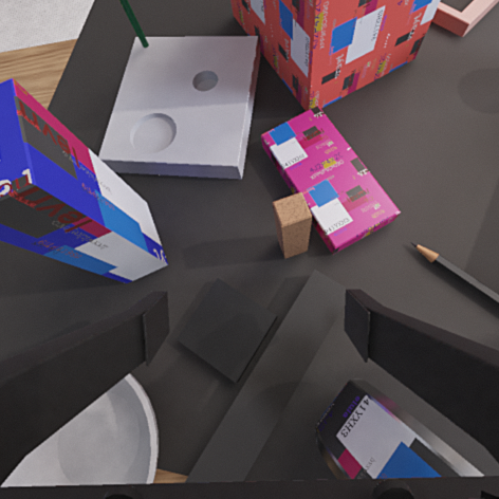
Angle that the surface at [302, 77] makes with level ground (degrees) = 90
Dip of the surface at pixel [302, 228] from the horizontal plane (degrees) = 90
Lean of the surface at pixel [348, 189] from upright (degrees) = 90
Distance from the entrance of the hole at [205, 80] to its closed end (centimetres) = 0.8
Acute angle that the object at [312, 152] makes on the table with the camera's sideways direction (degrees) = 62
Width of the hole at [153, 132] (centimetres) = 3.6
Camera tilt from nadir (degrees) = 19
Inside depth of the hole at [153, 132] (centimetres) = 0.5
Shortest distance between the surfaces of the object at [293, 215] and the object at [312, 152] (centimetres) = 1.1
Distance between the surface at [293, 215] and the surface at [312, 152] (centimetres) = 8.1
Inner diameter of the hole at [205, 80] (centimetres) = 2.0
